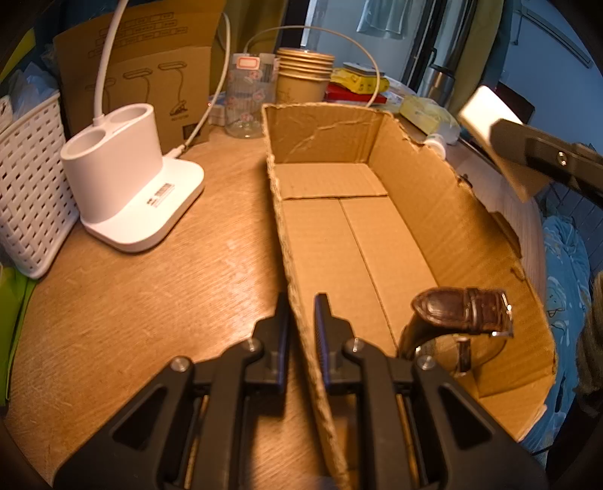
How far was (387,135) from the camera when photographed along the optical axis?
0.197 meters

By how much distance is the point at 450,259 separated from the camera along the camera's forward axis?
0.141 metres

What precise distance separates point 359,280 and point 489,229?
95 millimetres

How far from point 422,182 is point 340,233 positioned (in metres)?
0.082

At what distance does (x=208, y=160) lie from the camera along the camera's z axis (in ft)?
0.711

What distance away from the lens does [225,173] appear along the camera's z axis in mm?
204

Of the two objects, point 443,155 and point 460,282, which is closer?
point 460,282

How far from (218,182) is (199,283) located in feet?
0.336

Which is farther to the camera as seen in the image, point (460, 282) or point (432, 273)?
point (432, 273)

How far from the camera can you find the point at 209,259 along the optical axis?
0.144 metres

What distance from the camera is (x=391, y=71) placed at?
1410 millimetres

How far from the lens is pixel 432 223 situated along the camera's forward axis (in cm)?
15.8

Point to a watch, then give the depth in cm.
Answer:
(463, 313), 6.9 cm

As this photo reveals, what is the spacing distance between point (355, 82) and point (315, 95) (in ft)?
0.621

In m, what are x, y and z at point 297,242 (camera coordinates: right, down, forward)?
(0.000, 0.000, 0.163)

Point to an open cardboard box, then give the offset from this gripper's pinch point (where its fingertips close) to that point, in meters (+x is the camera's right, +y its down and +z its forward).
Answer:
(377,241), offset (0.062, -0.036, 0.042)

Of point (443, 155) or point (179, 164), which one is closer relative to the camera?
point (179, 164)

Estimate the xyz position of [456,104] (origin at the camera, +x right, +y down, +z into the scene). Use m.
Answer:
(0.784, -0.686, 0.791)

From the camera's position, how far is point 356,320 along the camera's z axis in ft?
0.433
